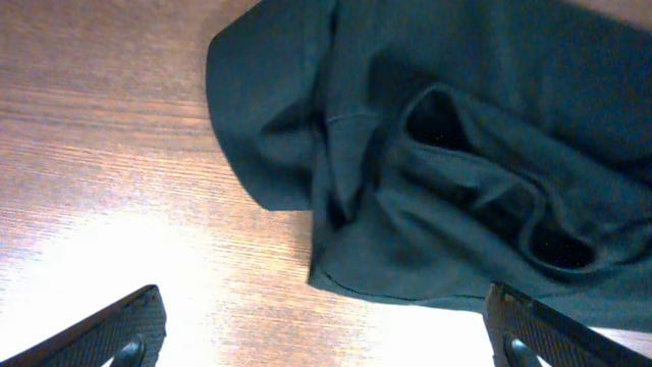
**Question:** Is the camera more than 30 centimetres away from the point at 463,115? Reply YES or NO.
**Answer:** NO

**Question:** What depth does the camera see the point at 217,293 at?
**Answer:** 23 centimetres

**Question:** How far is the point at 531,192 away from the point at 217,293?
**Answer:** 21 centimetres

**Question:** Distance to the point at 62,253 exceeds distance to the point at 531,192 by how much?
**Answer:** 4 centimetres

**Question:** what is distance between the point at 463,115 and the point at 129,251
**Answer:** 23 centimetres

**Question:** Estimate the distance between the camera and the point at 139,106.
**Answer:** 21 centimetres

